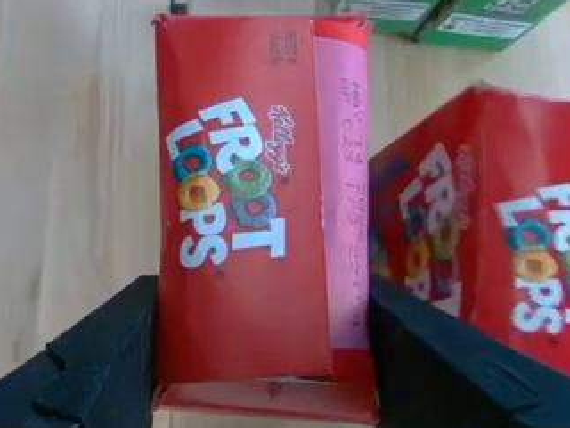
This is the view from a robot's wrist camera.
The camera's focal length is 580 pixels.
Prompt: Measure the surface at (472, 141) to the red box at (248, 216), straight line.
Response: The Euclidean distance from the surface at (472, 141) to the red box at (248, 216) measures 59 mm.

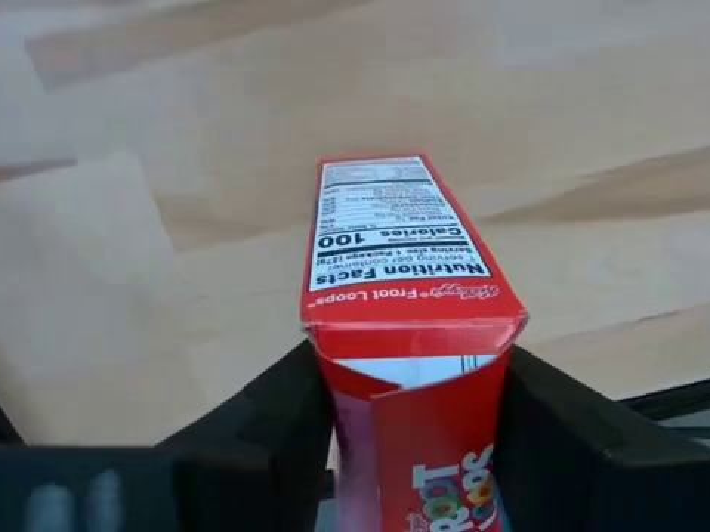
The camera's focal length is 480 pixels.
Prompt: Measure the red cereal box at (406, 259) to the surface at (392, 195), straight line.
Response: The Euclidean distance from the red cereal box at (406, 259) to the surface at (392, 195) measures 41 mm.

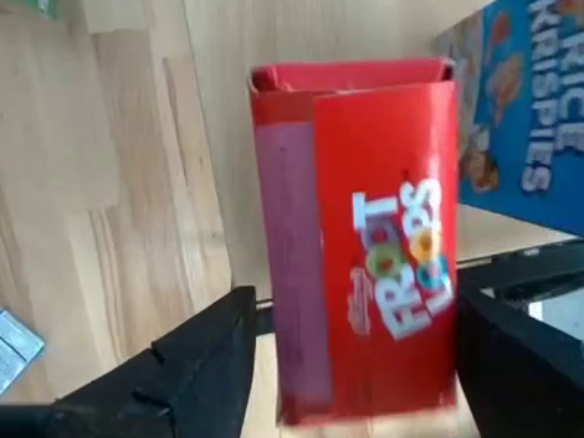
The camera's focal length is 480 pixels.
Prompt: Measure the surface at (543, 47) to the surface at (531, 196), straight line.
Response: The Euclidean distance from the surface at (543, 47) to the surface at (531, 196) measures 43 mm.

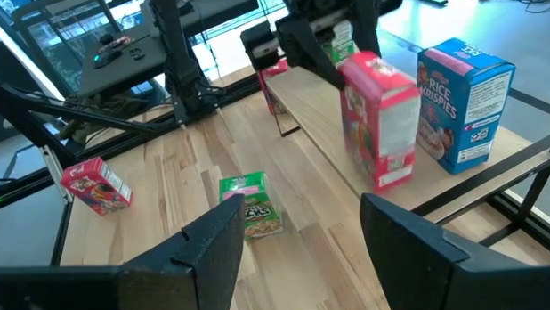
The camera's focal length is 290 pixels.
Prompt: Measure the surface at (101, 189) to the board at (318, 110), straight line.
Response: The Euclidean distance from the surface at (101, 189) to the board at (318, 110) measures 469 mm.

